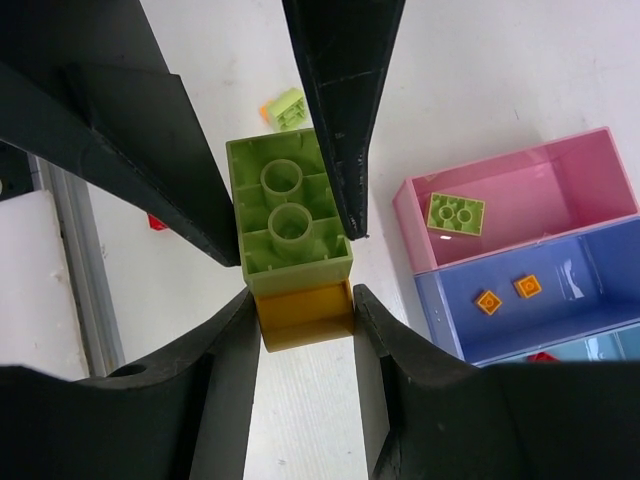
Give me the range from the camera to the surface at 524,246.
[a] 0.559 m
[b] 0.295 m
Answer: [b] 0.295 m
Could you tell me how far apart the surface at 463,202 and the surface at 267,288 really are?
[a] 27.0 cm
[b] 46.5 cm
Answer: [a] 27.0 cm
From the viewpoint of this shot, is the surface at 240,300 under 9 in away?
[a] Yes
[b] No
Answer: [a] Yes
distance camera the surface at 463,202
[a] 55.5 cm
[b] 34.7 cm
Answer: [b] 34.7 cm
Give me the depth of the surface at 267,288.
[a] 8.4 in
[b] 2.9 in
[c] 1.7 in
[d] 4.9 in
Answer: [d] 4.9 in
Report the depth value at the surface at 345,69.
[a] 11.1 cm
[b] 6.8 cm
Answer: [b] 6.8 cm
